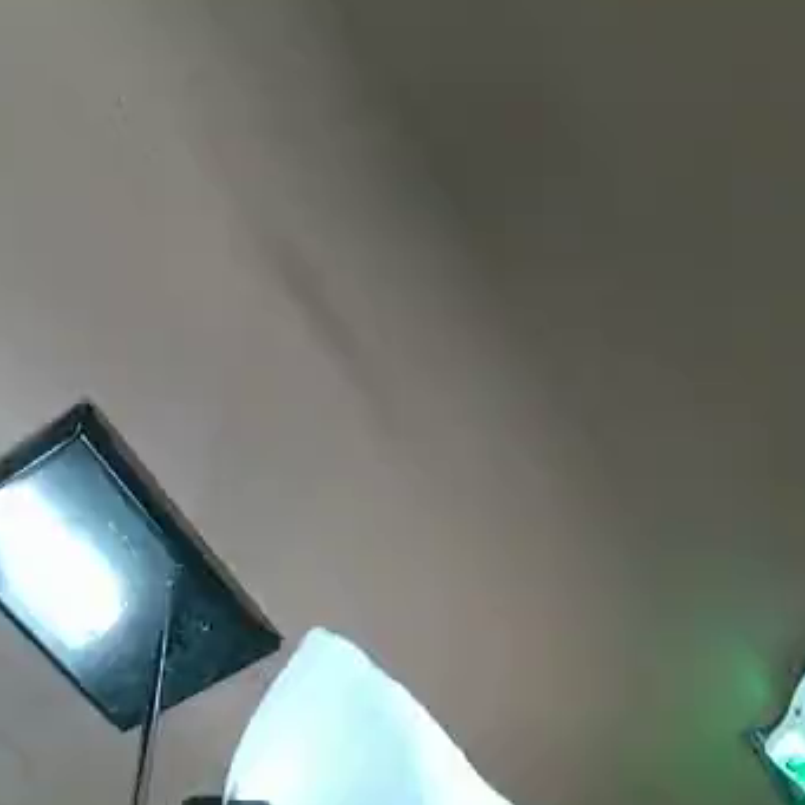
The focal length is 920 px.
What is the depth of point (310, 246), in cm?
49.1
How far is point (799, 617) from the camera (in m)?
0.63
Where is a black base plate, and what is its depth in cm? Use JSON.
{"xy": [57, 560], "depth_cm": 56.5}
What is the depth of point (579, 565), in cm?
60.1
